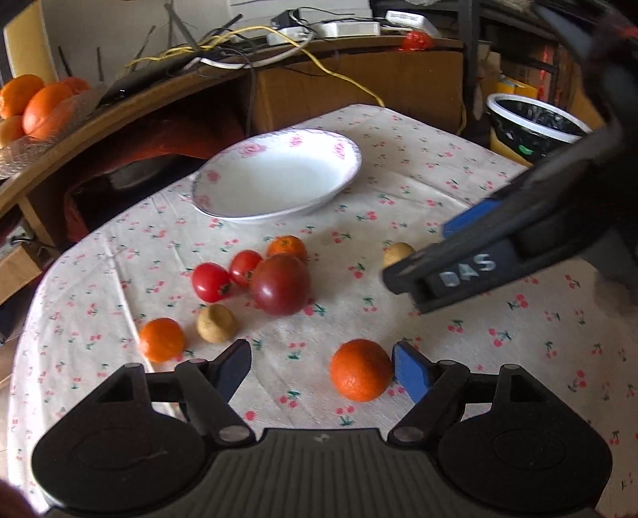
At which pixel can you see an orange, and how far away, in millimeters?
(361,369), 138 millimeters

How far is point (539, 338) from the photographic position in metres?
0.160

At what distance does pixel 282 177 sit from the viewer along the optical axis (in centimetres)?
32.1

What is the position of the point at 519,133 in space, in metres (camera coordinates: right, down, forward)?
(0.381, -0.273, 0.422)

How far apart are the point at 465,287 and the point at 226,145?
50.9 cm

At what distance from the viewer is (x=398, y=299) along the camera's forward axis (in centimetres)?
20.4

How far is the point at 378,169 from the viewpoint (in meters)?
0.317

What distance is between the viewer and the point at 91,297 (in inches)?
9.33

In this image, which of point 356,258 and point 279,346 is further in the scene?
point 356,258

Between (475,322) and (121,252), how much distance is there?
346mm

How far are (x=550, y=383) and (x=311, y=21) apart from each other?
813 millimetres

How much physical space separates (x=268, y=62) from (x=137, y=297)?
0.334 meters

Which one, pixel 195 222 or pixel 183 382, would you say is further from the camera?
pixel 195 222

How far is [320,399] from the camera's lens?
0.163 meters

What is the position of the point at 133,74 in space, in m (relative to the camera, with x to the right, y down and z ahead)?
(-0.340, -0.367, 0.365)

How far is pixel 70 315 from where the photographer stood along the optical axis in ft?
0.729

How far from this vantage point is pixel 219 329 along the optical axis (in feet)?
0.598

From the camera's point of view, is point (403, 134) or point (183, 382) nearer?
point (183, 382)
